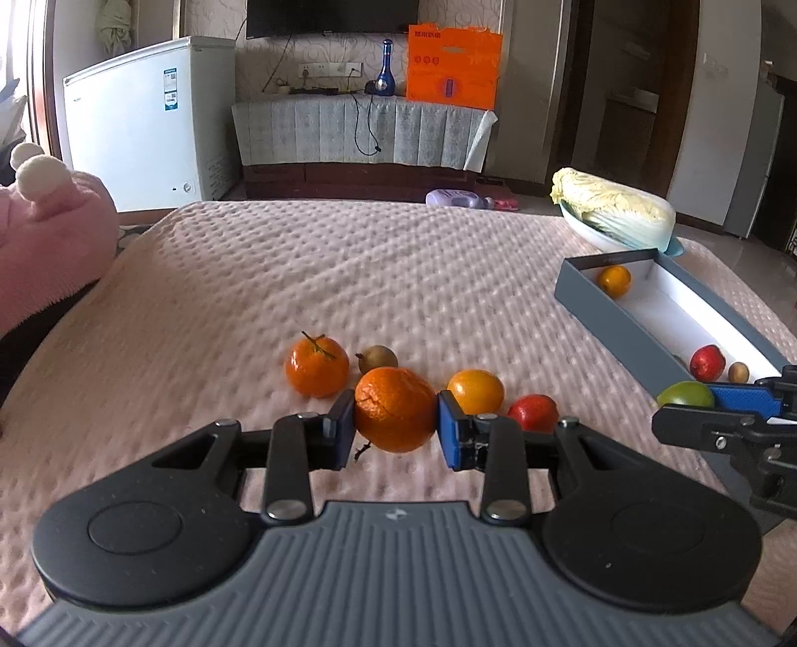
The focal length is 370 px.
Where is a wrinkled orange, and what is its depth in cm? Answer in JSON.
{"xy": [397, 405], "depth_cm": 13.4}
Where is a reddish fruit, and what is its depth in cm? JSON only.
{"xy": [535, 412], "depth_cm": 19.8}
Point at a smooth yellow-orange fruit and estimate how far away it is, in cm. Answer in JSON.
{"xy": [477, 389], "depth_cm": 21.2}
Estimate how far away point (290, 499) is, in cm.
6.1
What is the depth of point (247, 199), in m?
1.730
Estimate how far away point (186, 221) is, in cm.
42.4
